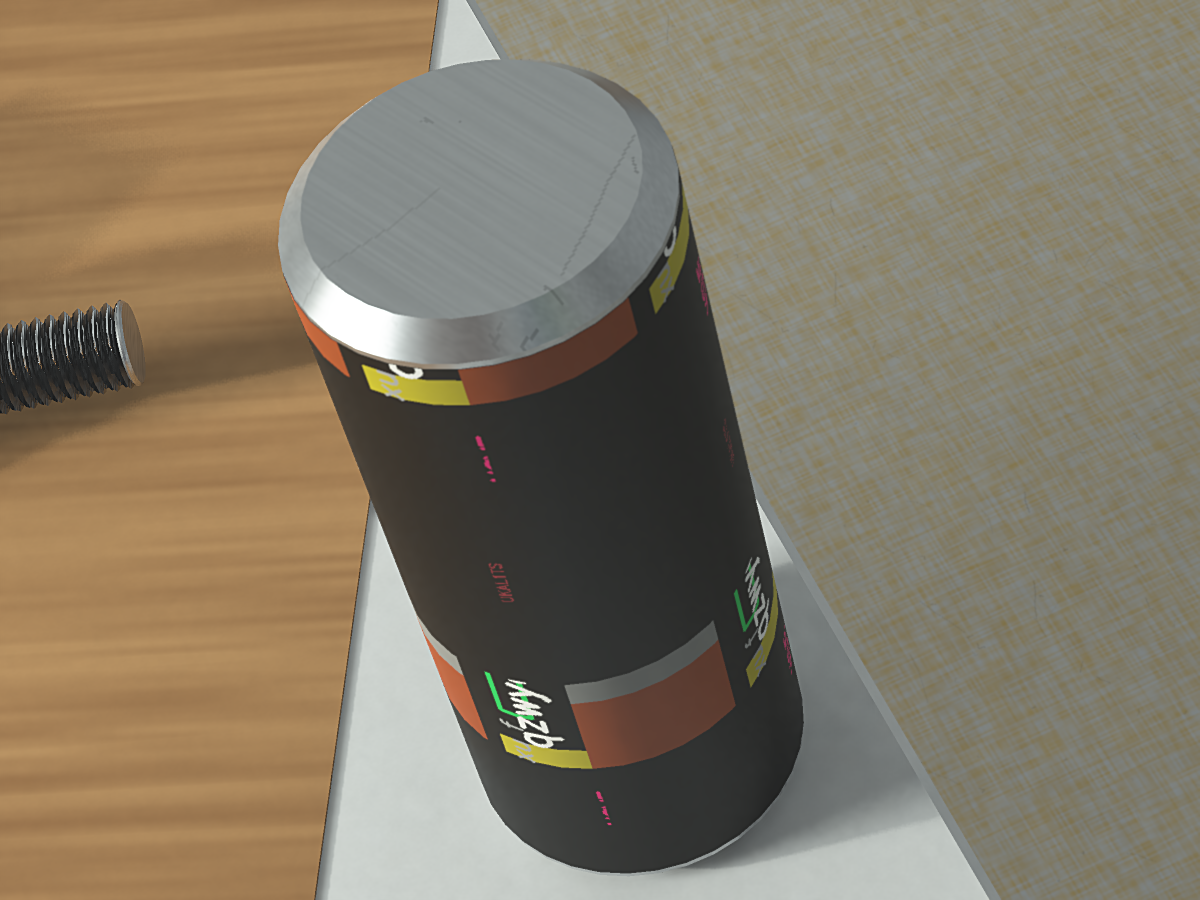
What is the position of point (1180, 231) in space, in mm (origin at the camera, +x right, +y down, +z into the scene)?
(332, -125, 1796)

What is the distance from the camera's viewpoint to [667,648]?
1.458 feet

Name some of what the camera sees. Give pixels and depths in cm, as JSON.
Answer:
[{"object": "can", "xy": [553, 453], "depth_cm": 40.5}]

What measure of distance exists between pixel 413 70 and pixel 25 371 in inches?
4.25

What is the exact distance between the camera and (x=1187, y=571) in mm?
1652

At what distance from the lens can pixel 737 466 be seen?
1.448 ft

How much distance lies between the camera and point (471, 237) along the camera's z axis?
1.303 ft

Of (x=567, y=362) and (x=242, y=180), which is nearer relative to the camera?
(x=567, y=362)

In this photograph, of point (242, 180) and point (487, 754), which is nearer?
point (487, 754)

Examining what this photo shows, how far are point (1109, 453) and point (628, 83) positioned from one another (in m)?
0.423

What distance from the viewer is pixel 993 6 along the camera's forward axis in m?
1.934

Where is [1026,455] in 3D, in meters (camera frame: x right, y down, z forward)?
(0.234, 0.003, 1.717)

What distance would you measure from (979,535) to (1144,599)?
9.8 cm

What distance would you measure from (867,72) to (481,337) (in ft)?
5.101

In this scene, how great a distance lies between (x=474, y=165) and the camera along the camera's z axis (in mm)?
405

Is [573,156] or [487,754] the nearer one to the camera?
[573,156]

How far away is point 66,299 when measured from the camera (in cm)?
59.0

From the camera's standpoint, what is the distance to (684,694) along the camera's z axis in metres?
0.454
